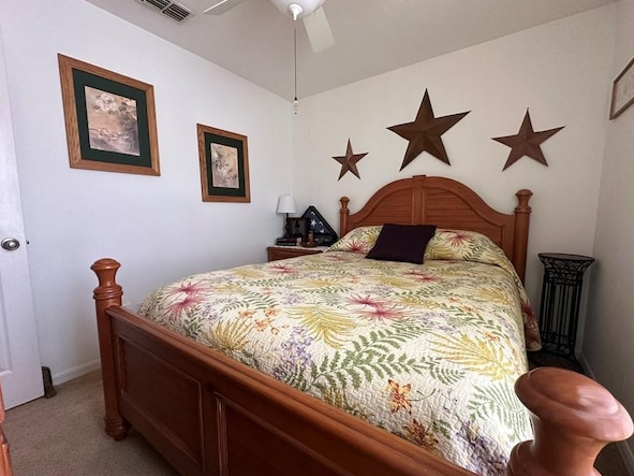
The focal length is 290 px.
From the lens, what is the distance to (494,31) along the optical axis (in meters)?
2.27

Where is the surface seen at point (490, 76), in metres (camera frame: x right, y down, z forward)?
(1.45, -1.33, 2.42)

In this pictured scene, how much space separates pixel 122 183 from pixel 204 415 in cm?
193

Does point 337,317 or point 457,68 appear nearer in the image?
point 337,317

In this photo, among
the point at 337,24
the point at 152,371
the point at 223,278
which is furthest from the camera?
the point at 337,24

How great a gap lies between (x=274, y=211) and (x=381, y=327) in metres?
2.83

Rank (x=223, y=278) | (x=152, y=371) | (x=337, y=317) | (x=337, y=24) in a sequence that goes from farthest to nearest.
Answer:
(x=337, y=24)
(x=223, y=278)
(x=152, y=371)
(x=337, y=317)

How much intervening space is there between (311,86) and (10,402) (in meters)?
3.43

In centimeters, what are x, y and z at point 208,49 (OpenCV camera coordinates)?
(-92, -160, 258)

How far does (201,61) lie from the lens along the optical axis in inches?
106

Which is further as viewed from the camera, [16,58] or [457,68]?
[457,68]

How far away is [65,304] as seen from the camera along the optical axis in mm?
2026

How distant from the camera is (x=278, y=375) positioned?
82 cm

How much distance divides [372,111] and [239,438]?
118 inches

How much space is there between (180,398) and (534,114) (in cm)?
294

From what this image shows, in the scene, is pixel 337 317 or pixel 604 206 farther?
pixel 604 206

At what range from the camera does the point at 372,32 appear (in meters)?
2.30

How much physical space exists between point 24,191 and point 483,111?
10.9 ft

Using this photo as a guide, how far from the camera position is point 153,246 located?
8.00 feet

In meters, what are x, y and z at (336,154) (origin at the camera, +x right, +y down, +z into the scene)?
(0.23, -0.94, 3.33)

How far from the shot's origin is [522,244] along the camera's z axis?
88.9 inches

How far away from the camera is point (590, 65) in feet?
6.72

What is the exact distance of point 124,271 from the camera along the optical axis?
2.28m
